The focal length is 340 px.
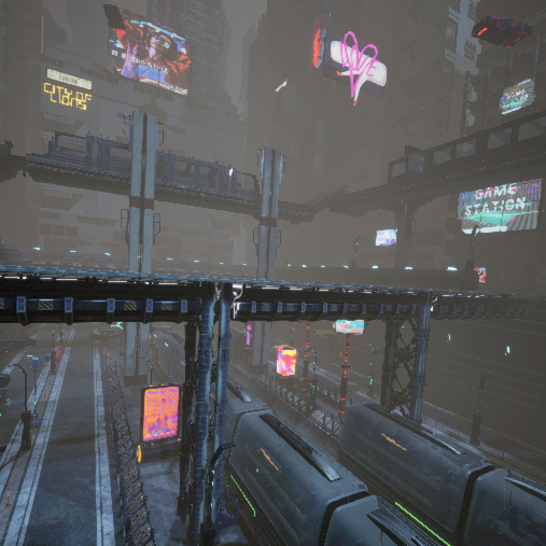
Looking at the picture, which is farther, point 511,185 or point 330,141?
point 330,141

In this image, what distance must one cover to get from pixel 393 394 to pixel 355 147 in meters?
61.4

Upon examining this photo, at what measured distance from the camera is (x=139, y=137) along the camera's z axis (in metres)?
35.6

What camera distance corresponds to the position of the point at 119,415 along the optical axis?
2730 cm

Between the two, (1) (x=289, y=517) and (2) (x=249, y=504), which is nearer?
(1) (x=289, y=517)

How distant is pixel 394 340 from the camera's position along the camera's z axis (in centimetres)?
2362

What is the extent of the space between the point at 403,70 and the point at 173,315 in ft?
216

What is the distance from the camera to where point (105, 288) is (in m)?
13.0

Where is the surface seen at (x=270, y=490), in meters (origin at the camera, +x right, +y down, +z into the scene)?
(-0.08, 10.31, 15.51)

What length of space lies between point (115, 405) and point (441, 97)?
60787 millimetres

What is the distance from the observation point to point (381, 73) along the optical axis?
6476 centimetres

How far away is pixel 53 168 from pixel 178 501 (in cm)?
3076

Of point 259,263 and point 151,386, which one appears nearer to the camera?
point 151,386

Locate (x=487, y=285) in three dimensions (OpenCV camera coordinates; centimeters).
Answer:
(2630, 169, 4068)

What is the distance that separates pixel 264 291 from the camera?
15.9 meters

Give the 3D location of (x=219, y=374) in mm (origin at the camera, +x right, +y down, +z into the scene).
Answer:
(-2363, 4564, 15194)

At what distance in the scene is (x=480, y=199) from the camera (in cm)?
4228

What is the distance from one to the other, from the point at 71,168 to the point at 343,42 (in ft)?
164

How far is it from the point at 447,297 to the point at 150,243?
28.1 m

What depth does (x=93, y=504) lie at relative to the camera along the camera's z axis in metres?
17.5

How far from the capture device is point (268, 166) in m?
41.9

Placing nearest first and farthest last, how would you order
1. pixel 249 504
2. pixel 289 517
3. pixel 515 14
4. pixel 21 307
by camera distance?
pixel 21 307, pixel 289 517, pixel 249 504, pixel 515 14

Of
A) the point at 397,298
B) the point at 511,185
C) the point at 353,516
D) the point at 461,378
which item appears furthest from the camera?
the point at 511,185
